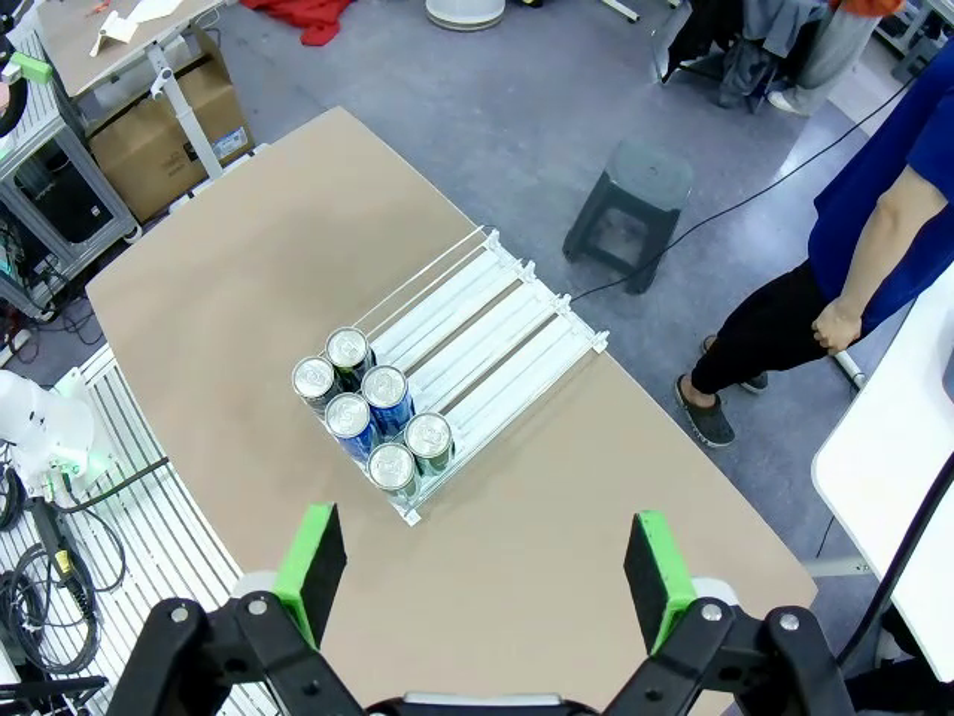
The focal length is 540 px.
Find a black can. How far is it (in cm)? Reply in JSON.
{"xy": [349, 351], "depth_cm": 62.6}
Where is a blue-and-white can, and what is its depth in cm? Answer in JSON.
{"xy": [385, 391], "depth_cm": 59.3}
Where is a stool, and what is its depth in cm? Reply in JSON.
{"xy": [644, 182], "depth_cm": 147.8}
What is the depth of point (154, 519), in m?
0.785
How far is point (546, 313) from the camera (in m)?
0.784
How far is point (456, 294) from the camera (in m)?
0.791
